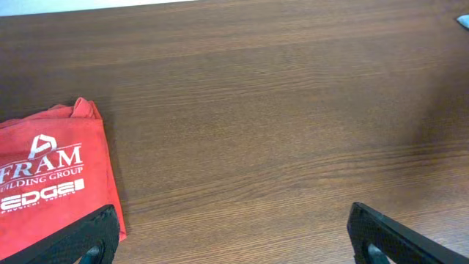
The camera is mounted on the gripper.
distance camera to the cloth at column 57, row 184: 0.309 m
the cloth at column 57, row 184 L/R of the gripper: left
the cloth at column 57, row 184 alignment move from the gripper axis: 0.233 m to the left, 0.125 m down
